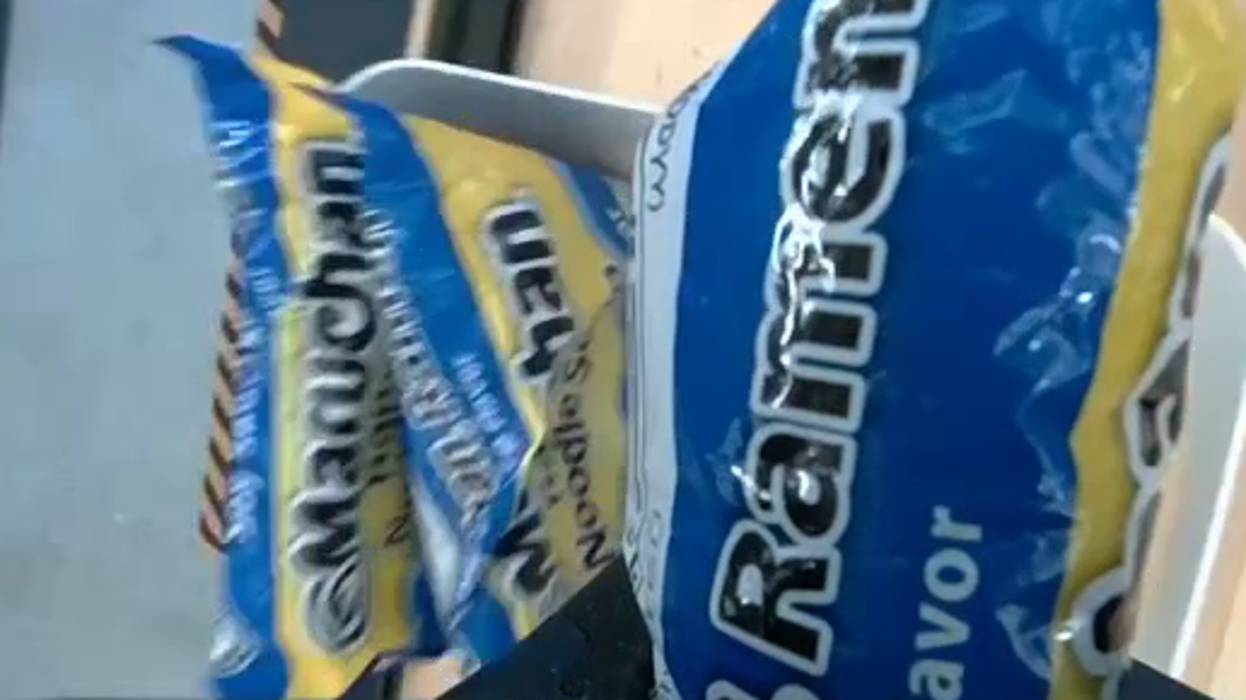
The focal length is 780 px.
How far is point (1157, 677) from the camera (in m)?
0.063
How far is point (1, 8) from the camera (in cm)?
120.7
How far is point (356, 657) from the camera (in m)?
0.163
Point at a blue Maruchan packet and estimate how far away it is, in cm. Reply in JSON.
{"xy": [926, 184], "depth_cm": 5.2}
